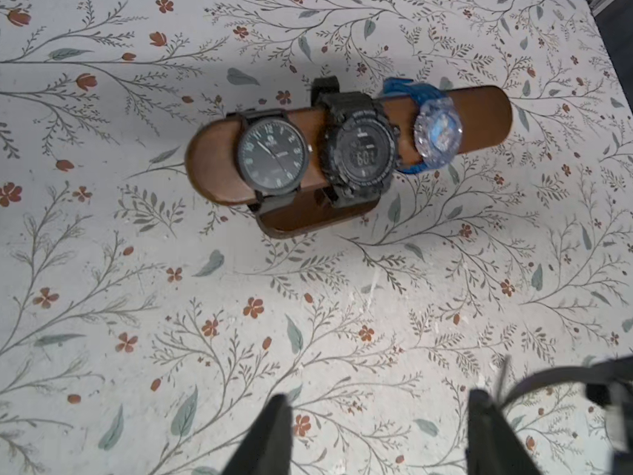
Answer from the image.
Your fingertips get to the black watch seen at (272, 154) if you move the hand 5.4 cm left, 0.0 cm up and 14.4 cm forward.
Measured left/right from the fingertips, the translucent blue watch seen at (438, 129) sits 4.5 cm right.
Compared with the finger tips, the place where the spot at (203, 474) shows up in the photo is lower.
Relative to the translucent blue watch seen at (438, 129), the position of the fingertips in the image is lower.
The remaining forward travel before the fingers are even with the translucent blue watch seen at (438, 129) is 19.2 cm.
